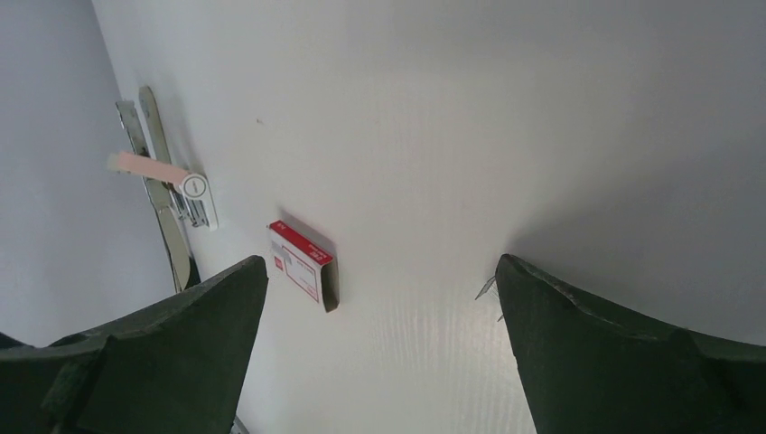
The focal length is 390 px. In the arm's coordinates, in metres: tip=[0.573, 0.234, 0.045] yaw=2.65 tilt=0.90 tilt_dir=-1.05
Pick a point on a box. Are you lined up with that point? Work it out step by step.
Box: at (304, 261)
Going straight down, the gripper lands at: (439, 231)
Gap right in the picture: about -0.096 m
Gap up in the picture: about -0.056 m
Picture right, in the arm's axes = (cos(yaw), sin(yaw)) = (cos(2.65), sin(2.65)) = (-0.882, 0.472)
Picture up, in the arm's axes = (-sin(yaw), cos(yaw)) = (-0.472, -0.882)
Move = gap right * picture right + gap up * picture up = -0.096 * (-0.882, 0.472) + (-0.056) * (-0.472, -0.882) = (0.111, 0.004) m
New position = tip + move = (0.573, 0.234) + (0.111, 0.004) = (0.684, 0.238) m
Distance to move = sqrt(0.111^2 + 0.004^2) = 0.111 m
Lined up (within 0.02 m)? 0.111 >= 0.02, so no
